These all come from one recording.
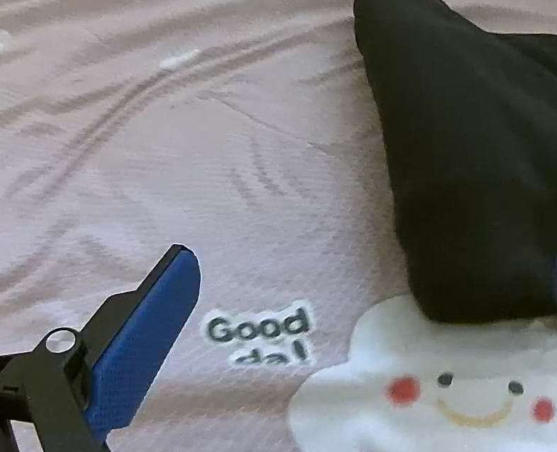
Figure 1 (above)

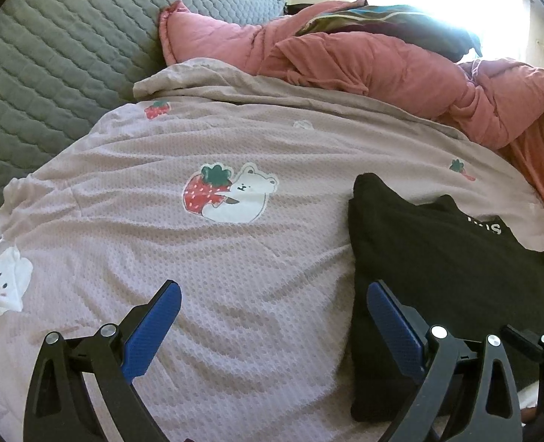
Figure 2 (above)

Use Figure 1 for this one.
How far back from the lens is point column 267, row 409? Looks like 17.1 centimetres.
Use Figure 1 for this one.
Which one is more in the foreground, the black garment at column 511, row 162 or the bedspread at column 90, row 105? I'd say the black garment.
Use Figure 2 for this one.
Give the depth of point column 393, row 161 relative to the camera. 28.9 centimetres, roughly.
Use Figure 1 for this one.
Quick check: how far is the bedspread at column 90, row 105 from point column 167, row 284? Best guess: 21.7 centimetres.
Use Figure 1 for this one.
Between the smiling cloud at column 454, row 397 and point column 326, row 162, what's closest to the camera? The smiling cloud at column 454, row 397, I think.
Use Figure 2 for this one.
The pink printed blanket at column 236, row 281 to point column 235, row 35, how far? Straight line: 61.9 centimetres.
